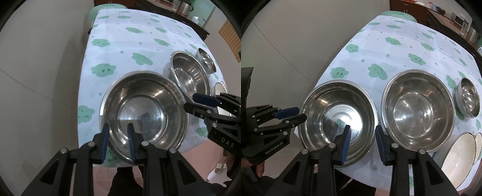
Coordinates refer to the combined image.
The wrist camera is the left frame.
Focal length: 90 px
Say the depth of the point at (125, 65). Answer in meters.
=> around 0.243 m
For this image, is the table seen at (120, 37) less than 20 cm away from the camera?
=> no
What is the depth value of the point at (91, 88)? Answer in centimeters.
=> around 22.4 cm
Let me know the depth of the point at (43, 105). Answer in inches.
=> around 13.1 in
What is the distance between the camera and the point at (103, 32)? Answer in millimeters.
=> around 285 mm
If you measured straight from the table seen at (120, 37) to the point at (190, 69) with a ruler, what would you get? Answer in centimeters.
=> around 27.4 cm
